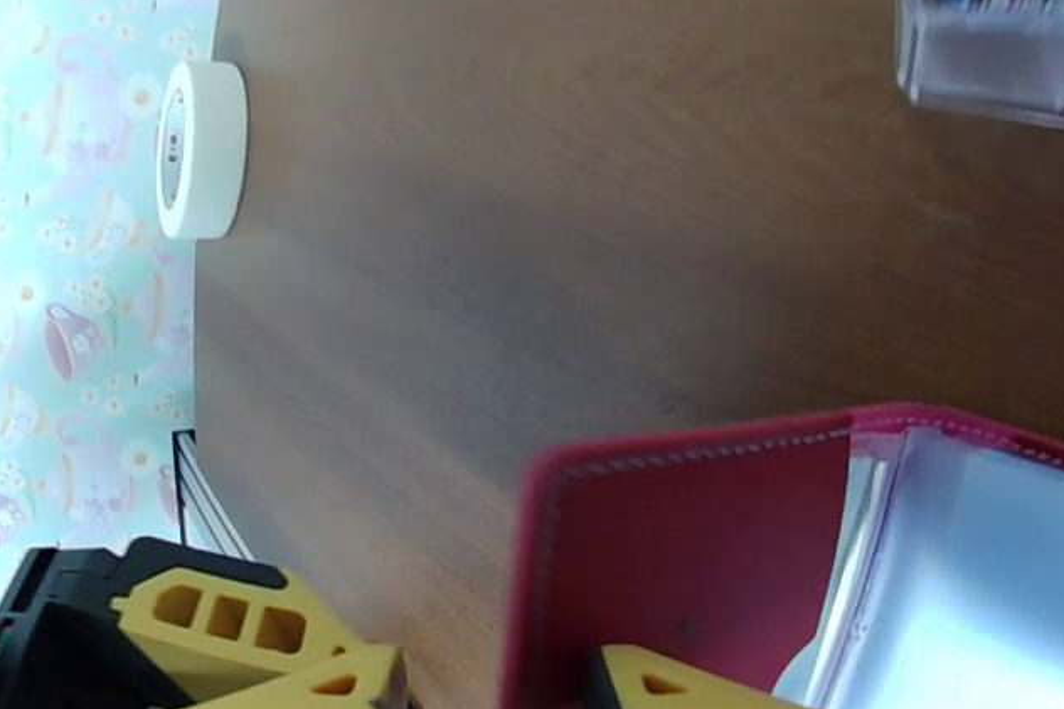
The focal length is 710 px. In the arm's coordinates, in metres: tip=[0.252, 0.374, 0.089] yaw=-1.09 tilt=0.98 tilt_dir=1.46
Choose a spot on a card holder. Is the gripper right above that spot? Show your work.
Card holder: at (686, 536)
Where the gripper would land: (543, 651)
Error right in the image ≈ 0.011 m
Error up in the image ≈ 0.016 m
Image right, in the arm's axes = (cos(yaw), sin(yaw)) = (cos(-1.09), sin(-1.09)) = (0.462, -0.887)
Image up, in the arm's axes = (-sin(yaw), cos(yaw)) = (0.887, 0.462)
Move = error right × image right + error up × image up = 0.011 × (0.462, -0.887) + 0.016 × (0.887, 0.462) = (0.019, -0.002) m
Goal = tip + move = (0.252, 0.374) + (0.019, -0.002) = (0.271, 0.372) m
Length of the move = √(0.019² + (-0.002)²) = 0.019 m
Lined up (within 0.02 m)? 0.019 < 0.02, so yes
